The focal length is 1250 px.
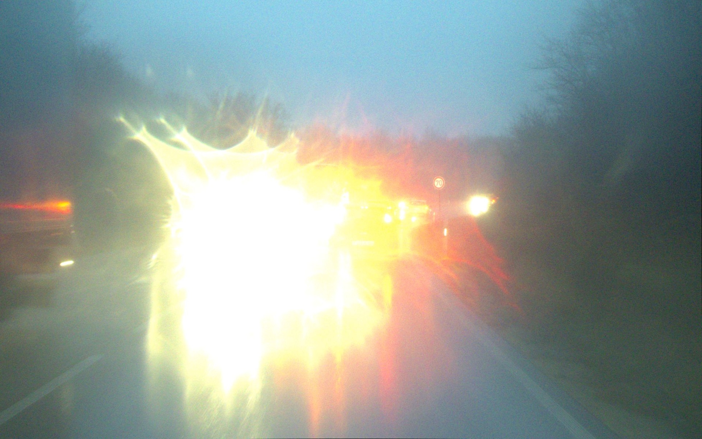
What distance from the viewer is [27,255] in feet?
40.2

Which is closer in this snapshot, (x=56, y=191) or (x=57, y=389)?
(x=57, y=389)

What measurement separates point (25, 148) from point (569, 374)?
563 centimetres

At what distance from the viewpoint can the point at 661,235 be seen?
1151 inches

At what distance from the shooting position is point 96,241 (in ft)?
49.4

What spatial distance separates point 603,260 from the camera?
3389cm

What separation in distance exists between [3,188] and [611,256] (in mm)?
24930

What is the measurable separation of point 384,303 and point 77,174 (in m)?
14.8

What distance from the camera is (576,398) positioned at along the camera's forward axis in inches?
399

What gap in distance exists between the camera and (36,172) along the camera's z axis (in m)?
12.4

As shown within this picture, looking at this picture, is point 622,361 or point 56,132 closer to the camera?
point 622,361

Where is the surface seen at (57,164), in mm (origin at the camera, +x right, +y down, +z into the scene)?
(-3057, -530, 13131)

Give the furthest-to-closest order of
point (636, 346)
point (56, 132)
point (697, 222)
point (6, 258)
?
point (697, 222), point (56, 132), point (636, 346), point (6, 258)

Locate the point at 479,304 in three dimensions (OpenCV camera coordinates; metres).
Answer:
(1.92, 1.32, 18.48)

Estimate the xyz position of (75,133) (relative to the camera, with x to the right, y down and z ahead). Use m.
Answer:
(-3.11, -0.92, 14.27)

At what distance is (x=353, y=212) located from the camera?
28.8 metres

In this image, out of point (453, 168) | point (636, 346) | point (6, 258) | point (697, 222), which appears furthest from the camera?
point (453, 168)

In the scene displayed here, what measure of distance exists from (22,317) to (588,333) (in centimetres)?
627

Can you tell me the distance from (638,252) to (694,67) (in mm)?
6472

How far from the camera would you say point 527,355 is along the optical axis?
12799 mm

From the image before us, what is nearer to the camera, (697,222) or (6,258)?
(6,258)

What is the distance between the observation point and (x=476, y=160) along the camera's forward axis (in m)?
73.1

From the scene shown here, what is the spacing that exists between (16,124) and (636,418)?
251 inches
